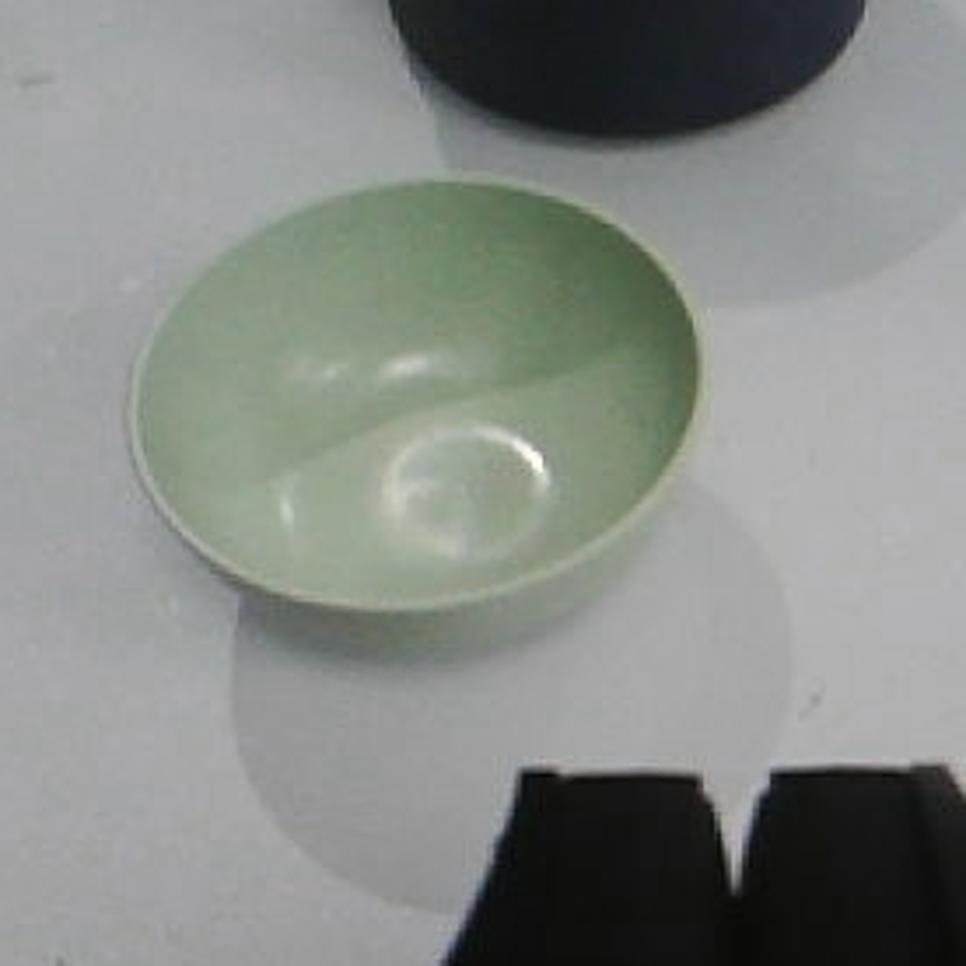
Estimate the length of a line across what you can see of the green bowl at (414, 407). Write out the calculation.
Real size: about 13.3 cm
Edges: (134, 404), (694, 404)
Size in pixels = 694 - 134 = 560 px
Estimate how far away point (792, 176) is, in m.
0.527
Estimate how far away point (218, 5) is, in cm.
57.5
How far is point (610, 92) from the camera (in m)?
0.516
